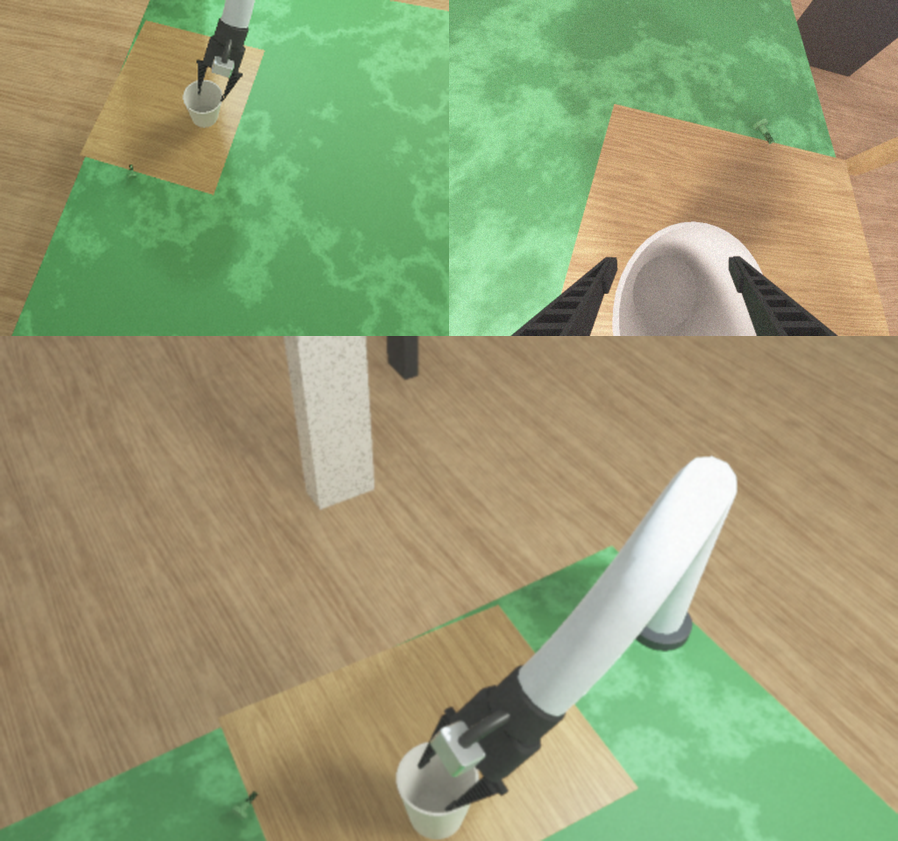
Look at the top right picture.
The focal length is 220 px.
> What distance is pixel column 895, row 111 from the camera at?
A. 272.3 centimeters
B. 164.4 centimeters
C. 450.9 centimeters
B
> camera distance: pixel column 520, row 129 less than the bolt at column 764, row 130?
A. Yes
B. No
A
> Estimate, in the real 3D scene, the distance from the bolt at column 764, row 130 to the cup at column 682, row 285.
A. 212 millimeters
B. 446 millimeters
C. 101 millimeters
A
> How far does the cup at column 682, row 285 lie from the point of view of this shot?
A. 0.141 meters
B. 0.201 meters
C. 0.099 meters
B
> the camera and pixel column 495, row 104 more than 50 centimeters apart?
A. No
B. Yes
A
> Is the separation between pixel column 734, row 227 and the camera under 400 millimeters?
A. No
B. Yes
B
